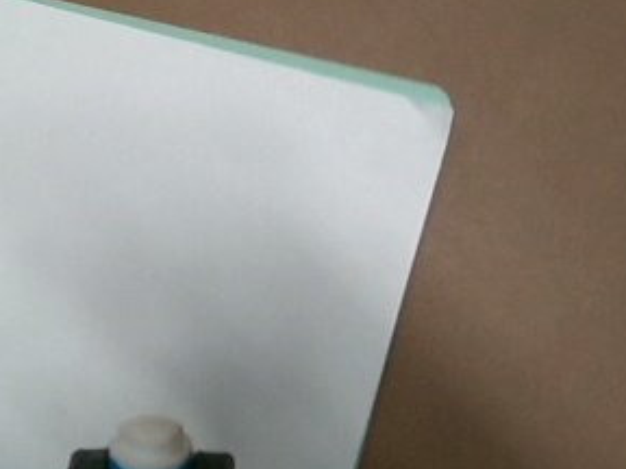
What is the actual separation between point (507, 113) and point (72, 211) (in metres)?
0.17

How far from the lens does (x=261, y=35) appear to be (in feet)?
1.09

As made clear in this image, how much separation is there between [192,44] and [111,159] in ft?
0.19

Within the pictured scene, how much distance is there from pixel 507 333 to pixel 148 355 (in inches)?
5.45

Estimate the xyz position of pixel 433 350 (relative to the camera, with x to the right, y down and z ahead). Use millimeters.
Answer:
(45, 44, 331)

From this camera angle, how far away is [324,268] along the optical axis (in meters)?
0.33

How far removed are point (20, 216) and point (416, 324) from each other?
164 mm

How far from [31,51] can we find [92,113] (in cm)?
3.8

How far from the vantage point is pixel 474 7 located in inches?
13.03

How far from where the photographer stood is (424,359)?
331 millimetres

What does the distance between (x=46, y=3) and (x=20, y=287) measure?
0.12 m

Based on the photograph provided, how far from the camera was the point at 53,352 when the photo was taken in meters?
0.33

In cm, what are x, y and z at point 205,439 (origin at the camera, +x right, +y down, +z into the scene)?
(-4.3, 8.1, 33.1)

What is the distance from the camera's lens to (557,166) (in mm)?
329

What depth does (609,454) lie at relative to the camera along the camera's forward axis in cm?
32.8

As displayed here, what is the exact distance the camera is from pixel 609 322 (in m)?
0.33

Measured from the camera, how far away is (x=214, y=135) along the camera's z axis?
333 mm

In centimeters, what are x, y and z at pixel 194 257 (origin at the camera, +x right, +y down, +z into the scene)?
(-4.7, 0.9, 33.2)
